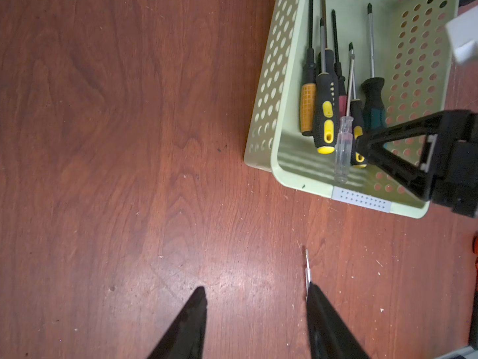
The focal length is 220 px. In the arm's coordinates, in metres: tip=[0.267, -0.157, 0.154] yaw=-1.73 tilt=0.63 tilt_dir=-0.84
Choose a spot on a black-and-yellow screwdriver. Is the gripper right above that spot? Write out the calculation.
Black-and-yellow screwdriver: pixel (326, 121)
Where the gripper would land: (196, 222)
Error right in the image: about 0.123 m
Error up in the image: about 0.097 m
Image right, in the arm's axes = (cos(yaw), sin(yaw)) = (cos(-1.73), sin(-1.73)) = (-0.159, -0.987)
Image up, in the arm's axes = (-sin(yaw), cos(yaw)) = (0.987, -0.159)
Move = error right * image right + error up * image up = 0.123 * (-0.159, -0.987) + 0.097 * (0.987, -0.159) = (0.076, -0.137) m
Goal = tip + move = (0.267, -0.157) + (0.076, -0.137) = (0.343, -0.294) m
Length of the move = sqrt(0.076^2 + (-0.137)^2) = 0.157 m
Lined up (within 0.02 m)? 0.157 >= 0.02, so no
